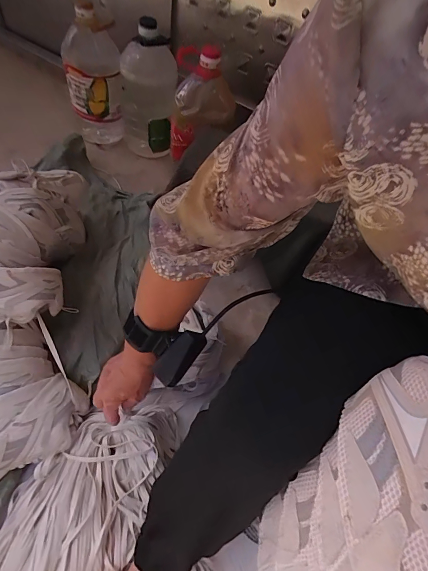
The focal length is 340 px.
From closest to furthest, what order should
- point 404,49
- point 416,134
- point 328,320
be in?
point 404,49 → point 416,134 → point 328,320

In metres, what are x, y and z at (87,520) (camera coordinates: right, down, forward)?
(-0.177, 0.328, 0.479)

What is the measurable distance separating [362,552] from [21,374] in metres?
0.525

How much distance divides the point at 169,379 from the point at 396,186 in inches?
12.20

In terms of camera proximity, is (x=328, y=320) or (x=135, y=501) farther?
(x=135, y=501)

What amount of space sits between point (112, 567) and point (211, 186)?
1.731ft

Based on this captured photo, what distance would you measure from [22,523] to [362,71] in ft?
2.117

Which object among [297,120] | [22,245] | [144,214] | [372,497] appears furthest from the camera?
[144,214]

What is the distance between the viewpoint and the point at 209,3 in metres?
0.976

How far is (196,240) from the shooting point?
12.15 inches

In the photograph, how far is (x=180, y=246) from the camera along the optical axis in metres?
0.327

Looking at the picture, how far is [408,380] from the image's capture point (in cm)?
28.1

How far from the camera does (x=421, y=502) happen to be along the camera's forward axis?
0.234 meters

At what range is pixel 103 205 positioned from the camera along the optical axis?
37.14 inches

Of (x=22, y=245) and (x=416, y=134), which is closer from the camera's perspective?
(x=416, y=134)

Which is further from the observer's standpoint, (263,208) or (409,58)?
(263,208)

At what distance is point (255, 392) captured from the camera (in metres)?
0.352

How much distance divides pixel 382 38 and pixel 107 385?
449 millimetres

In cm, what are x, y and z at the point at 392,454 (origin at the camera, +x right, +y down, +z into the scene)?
(13.4, 12.7, 25.7)

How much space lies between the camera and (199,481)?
0.337m

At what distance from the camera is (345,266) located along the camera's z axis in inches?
13.94

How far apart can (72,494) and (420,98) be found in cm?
60.9

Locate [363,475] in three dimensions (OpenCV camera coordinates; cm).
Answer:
(11.3, 14.4, 26.0)
